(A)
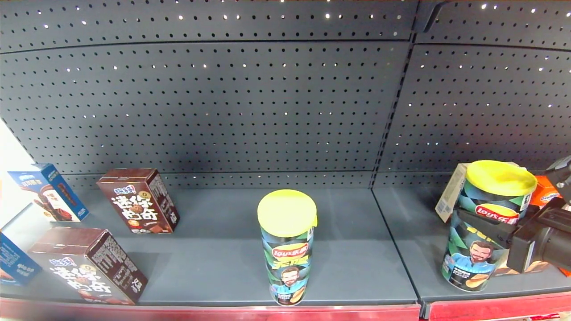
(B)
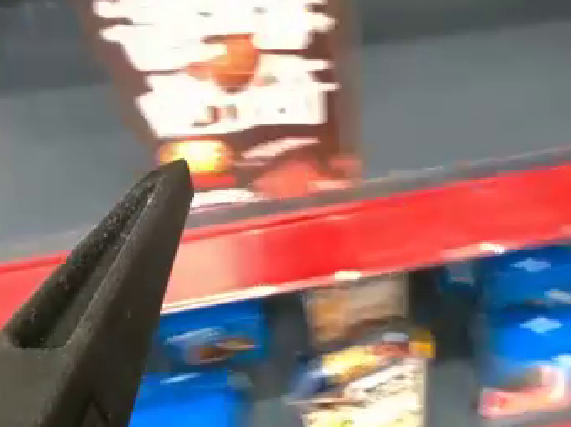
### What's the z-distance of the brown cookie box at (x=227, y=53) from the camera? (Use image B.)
22 cm.

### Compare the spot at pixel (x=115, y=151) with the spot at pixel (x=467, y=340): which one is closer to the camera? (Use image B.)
The spot at pixel (x=115, y=151).

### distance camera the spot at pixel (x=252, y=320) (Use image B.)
62 cm.

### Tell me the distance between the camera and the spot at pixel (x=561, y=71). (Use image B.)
32 cm.

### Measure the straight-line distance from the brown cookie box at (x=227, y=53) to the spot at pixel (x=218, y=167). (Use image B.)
6 cm.

